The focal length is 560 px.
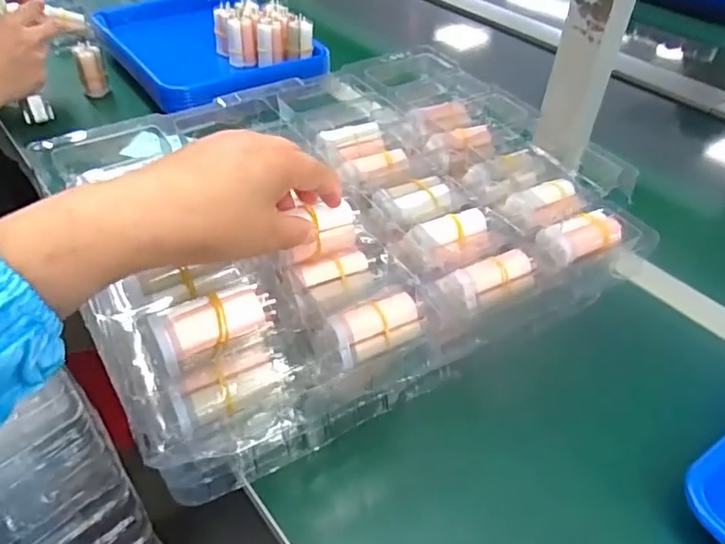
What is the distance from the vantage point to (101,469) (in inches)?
21.19

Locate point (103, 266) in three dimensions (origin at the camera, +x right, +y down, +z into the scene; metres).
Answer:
(-0.123, -0.003, 0.268)

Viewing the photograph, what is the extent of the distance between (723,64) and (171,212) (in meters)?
2.038

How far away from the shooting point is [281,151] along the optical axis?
0.315m

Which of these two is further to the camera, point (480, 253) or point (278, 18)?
point (278, 18)

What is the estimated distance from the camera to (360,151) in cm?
53.2

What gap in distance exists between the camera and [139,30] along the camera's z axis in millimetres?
852

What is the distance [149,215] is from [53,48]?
2.707ft

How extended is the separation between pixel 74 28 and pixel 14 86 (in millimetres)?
328

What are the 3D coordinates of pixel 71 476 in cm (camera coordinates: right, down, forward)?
(-26.2, 18.4, 51.2)

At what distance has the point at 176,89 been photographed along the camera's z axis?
2.345ft

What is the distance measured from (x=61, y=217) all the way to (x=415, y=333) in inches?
8.91

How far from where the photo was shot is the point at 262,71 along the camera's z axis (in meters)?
0.787

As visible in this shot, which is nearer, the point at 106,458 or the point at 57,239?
the point at 57,239

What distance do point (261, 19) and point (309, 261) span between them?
523mm

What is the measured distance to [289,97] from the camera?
0.541m

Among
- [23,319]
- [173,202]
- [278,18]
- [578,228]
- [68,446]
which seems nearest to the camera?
[23,319]

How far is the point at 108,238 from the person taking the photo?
262mm

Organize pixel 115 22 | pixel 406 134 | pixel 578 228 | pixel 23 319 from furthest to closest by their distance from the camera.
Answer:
pixel 115 22
pixel 406 134
pixel 578 228
pixel 23 319

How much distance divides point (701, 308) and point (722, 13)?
979mm

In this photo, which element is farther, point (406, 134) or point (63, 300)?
point (406, 134)

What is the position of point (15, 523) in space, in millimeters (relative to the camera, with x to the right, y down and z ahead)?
(-297, 216, 487)

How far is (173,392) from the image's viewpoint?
0.321 m
